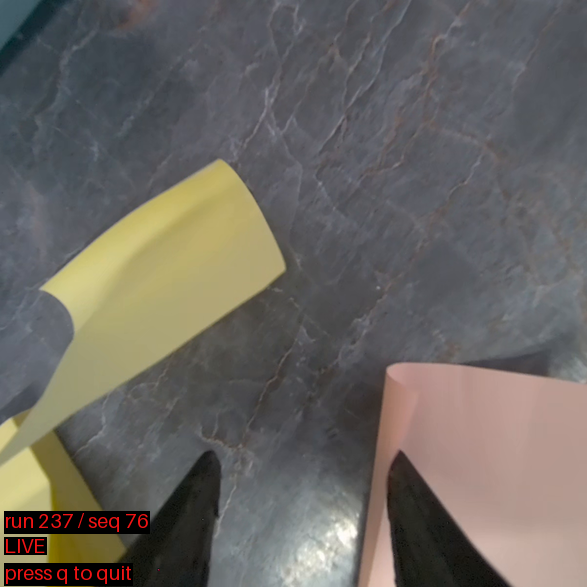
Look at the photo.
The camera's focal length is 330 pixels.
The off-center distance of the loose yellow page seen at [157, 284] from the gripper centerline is 48 millimeters left.
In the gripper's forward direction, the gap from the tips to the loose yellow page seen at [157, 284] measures 36 millimeters.
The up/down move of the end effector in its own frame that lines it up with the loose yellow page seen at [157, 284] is 39 millimeters up.
